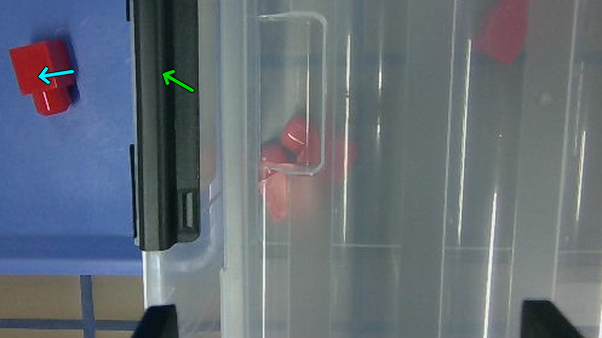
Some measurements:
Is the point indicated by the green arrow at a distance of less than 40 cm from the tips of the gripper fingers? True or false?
True.
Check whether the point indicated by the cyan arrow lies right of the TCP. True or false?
False.
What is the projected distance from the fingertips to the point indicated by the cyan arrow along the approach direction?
28 cm.
